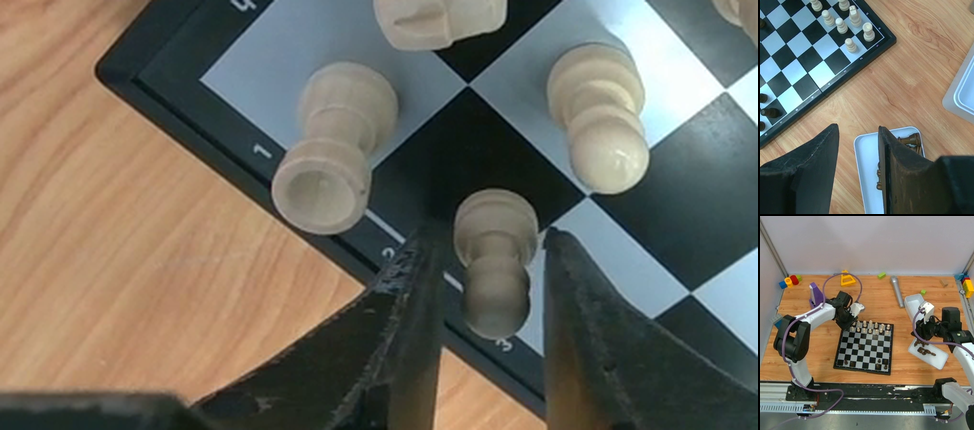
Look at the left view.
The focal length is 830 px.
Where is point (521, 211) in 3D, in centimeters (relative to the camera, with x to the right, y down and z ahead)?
(2.6, -0.1, 14.6)

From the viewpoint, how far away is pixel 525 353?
174mm

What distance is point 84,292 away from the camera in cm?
19.9

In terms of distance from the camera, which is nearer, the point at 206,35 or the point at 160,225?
the point at 206,35

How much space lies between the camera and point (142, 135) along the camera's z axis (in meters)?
0.174

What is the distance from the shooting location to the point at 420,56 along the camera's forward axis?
140mm

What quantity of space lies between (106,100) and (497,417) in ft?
0.382

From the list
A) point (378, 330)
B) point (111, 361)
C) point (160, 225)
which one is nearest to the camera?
point (378, 330)

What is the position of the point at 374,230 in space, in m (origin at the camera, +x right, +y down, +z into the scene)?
(0.000, 0.003, 0.161)

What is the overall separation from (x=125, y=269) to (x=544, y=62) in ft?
0.353

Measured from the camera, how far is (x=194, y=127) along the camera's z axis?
153mm

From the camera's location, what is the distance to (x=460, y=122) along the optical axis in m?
0.146

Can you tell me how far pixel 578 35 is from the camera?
0.438 ft

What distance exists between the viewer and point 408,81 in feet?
0.467

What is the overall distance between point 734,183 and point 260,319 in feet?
0.360

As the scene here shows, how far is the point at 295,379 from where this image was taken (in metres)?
0.085

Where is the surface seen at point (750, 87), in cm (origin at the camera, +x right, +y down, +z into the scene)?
(6.4, -2.2, 13.4)

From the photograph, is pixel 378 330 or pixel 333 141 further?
pixel 333 141

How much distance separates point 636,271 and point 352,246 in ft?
0.183

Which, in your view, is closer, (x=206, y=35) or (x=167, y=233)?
(x=206, y=35)

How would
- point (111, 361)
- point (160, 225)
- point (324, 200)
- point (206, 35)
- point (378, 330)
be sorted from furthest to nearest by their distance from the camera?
point (111, 361)
point (160, 225)
point (206, 35)
point (324, 200)
point (378, 330)
